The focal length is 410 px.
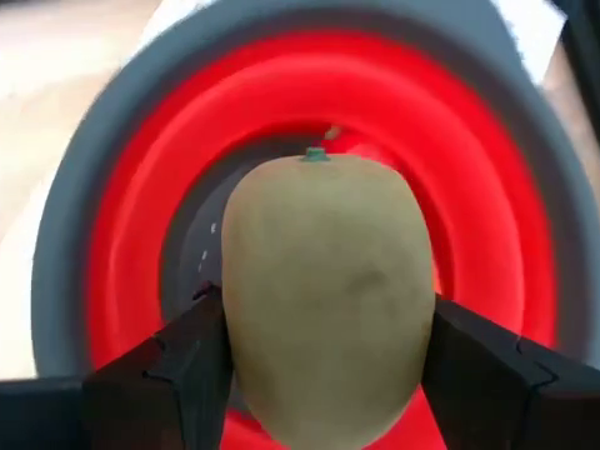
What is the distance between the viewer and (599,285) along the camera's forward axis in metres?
0.162

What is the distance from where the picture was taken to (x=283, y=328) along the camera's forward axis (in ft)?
0.272

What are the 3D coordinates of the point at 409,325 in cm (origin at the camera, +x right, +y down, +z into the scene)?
(2.3, 2.1, 8.6)

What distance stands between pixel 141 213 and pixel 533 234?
0.527ft

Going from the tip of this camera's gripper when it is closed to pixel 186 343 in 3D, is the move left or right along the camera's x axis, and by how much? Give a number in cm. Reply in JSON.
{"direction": "left", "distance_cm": 2.6}

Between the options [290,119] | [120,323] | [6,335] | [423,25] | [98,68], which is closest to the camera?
[120,323]

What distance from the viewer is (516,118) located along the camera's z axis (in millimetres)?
165

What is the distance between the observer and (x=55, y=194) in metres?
0.097

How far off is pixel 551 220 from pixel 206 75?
0.150 m

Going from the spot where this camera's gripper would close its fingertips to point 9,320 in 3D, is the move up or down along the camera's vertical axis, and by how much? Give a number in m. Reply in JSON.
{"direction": "down", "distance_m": 0.047}

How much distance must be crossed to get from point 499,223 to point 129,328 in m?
0.159

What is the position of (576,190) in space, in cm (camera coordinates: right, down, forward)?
(11.0, -1.4, 16.4)

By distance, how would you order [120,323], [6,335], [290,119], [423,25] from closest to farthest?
[120,323] → [423,25] → [290,119] → [6,335]

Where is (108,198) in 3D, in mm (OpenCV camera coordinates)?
(-55, -8, 114)

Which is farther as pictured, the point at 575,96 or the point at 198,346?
the point at 575,96

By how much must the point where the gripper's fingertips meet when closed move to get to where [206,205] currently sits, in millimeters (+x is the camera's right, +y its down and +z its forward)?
(-46, -29, 66)

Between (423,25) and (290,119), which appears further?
(290,119)

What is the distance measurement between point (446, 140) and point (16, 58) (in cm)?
30.5

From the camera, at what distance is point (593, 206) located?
0.538 feet

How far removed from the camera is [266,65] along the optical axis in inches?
5.84

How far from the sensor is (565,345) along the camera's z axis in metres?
0.165

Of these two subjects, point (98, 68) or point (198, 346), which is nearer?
point (198, 346)

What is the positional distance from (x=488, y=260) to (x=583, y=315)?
4.2 centimetres

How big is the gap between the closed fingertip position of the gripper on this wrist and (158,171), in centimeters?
7.1

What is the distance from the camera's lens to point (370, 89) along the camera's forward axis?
17.0 cm

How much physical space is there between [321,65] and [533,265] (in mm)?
124

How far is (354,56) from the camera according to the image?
158 millimetres
